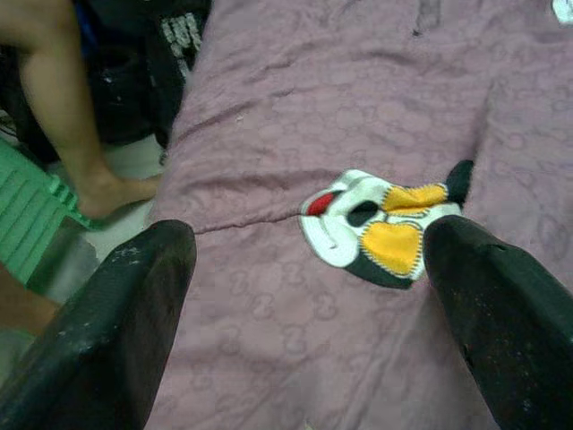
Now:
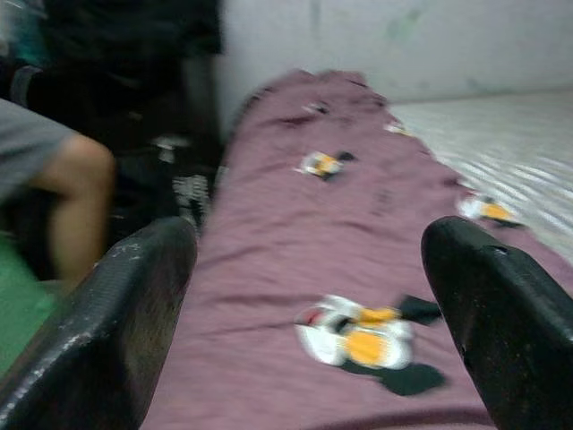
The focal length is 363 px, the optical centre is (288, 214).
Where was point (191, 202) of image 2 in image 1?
[183, 50]
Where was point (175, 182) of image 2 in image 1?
[164, 26]
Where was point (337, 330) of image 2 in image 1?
[357, 222]
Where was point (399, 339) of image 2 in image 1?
hidden
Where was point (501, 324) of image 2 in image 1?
on the gripper
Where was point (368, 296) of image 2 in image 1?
[403, 165]
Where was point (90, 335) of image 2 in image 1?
on the gripper
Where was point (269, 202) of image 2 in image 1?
[266, 35]
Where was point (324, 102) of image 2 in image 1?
out of view
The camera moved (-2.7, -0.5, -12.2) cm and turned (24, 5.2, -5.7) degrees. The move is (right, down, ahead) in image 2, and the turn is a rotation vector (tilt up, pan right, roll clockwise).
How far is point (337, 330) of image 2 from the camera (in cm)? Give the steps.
In image 1: (357, 222)
Lens distortion: small
With the camera's turn undone = (357, 222) rotated by (-24, -5.2, 5.7) degrees = (319, 390)
Disparity in y = 390 - 330 = 60 px
Pixels from centre = 390 - 214 = 176 px
Depth = (focal length · move down - pixels from centre · move ahead) / disparity = (363 · (-0.5) - 176 · (-12.2)) / 60 = (-181.5 - (-2147.2)) / 60 = 1965.7 / 60 = 32.8 cm
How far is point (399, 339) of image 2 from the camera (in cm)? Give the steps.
In image 1: hidden, so can't triangulate
Depth ≈ 31.5 cm
